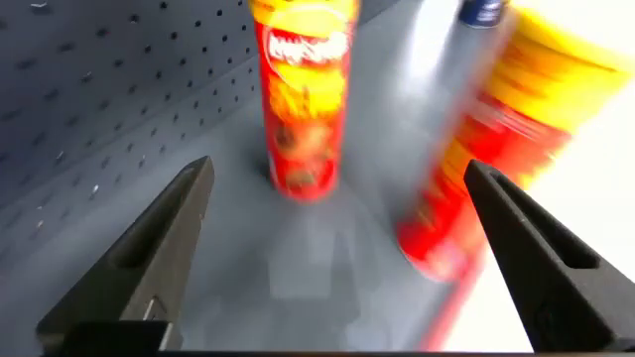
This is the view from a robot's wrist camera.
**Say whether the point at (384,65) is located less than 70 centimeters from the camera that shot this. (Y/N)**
Y

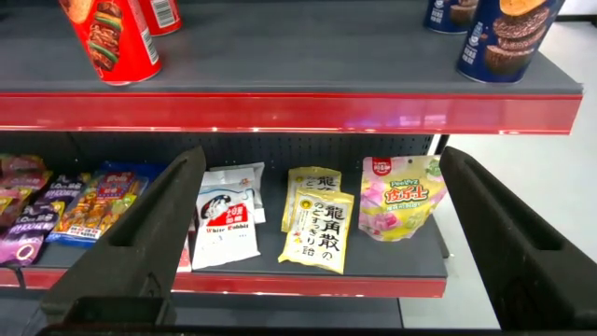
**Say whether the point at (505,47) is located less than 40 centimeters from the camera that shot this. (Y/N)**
Y

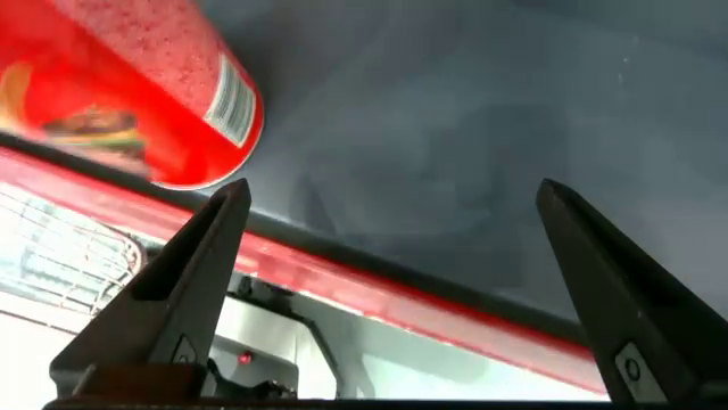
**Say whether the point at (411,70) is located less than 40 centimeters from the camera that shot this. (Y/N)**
Y

